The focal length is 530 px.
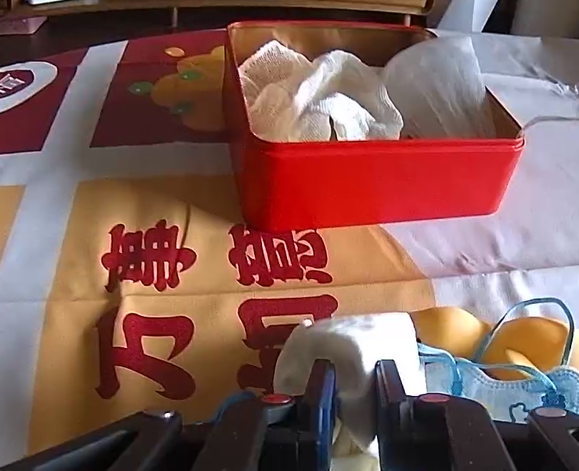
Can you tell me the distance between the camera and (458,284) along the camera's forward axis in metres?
0.292

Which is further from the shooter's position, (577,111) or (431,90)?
(577,111)

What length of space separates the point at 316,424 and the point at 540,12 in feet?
6.395

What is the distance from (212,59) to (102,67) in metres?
0.106

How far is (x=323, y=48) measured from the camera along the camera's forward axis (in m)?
0.438

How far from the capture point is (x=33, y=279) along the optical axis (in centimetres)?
28.1

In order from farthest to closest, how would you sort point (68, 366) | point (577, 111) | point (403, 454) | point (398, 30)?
point (577, 111), point (398, 30), point (68, 366), point (403, 454)

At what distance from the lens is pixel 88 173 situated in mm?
353

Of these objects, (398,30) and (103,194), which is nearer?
(103,194)

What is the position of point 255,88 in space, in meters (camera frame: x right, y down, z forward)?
(-0.028, -0.115, 0.412)

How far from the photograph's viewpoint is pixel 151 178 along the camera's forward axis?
35.3 cm

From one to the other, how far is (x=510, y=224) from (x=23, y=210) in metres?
0.329

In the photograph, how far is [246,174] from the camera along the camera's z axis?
1.023ft

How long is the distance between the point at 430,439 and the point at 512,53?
1.981 feet

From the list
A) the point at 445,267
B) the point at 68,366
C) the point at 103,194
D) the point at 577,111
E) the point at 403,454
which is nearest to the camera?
the point at 403,454

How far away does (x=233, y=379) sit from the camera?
24.8cm

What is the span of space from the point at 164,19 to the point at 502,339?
1732 millimetres

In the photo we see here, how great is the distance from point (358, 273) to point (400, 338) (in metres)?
0.168

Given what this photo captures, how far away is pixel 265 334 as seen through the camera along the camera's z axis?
0.267 m

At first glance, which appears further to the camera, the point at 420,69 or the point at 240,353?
the point at 420,69

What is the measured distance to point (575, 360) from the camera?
0.738 feet

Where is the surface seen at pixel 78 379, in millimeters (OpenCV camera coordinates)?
(-103, 68, 238)

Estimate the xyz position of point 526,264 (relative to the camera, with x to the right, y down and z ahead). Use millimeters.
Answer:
(150, 18, 317)
